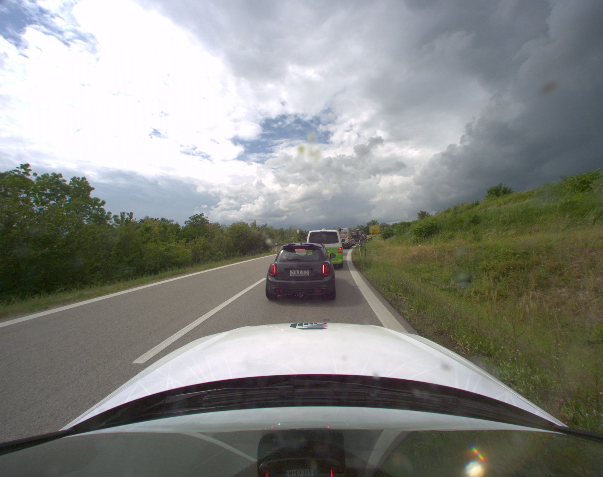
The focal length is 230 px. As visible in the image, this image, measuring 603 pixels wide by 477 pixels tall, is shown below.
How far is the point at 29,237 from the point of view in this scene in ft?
28.1

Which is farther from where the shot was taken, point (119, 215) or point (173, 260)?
point (119, 215)

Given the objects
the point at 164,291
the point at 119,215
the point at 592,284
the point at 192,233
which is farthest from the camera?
the point at 192,233

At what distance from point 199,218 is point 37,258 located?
230 feet

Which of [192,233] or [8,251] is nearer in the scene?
[8,251]

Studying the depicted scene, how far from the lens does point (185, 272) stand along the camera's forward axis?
10.6m

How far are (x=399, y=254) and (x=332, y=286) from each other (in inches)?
452

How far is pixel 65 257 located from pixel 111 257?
3.83 m

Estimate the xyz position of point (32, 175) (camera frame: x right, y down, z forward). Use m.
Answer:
(-17.71, -3.93, 14.62)

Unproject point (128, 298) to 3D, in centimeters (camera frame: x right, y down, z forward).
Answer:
(-479, 163, 611)

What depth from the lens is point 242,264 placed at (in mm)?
13742

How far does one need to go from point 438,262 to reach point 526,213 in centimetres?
910

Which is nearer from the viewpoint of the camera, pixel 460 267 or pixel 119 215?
pixel 460 267

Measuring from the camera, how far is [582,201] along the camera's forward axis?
1253 centimetres

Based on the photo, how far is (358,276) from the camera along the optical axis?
8.92m

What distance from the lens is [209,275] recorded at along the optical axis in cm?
960

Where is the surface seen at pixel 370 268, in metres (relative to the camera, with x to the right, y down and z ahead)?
(2.97, 1.41, 10.33)

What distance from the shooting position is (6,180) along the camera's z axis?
1612 cm

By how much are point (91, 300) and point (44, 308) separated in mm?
819

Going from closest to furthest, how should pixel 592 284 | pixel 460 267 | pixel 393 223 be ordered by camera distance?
1. pixel 592 284
2. pixel 460 267
3. pixel 393 223

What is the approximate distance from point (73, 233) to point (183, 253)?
8.56 metres

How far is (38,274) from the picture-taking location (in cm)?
936

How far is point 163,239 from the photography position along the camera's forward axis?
66.3ft
